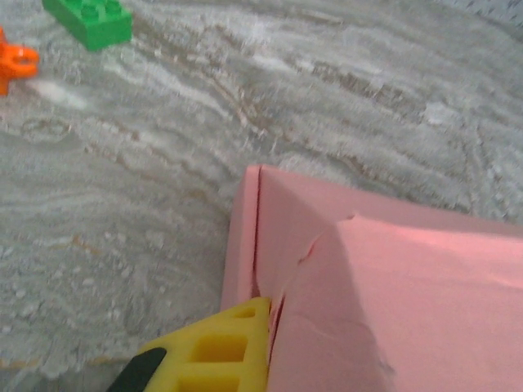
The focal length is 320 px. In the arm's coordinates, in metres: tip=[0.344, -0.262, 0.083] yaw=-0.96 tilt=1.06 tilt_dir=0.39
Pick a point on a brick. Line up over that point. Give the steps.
Brick: pixel (87, 19)
Where the gripper would land: (218, 347)
Offset right in the image ≈ -0.100 m
Offset up in the image ≈ 0.174 m
Image right, in the arm's axes = (cos(yaw), sin(yaw)) = (cos(-0.96), sin(-0.96)) = (0.574, -0.819)
Image up, in the arm's axes = (-sin(yaw), cos(yaw)) = (0.819, 0.574)
Move = offset right · image right + offset up · image up = -0.100 · (0.574, -0.819) + 0.174 · (0.819, 0.574) = (0.085, 0.182) m
New position = tip + move = (0.344, -0.262) + (0.085, 0.182) = (0.429, -0.080) m
Length of the move = √(0.085² + 0.182²) = 0.201 m
Lined up before moving (within 0.02 m)? 0.201 ≥ 0.02, so no
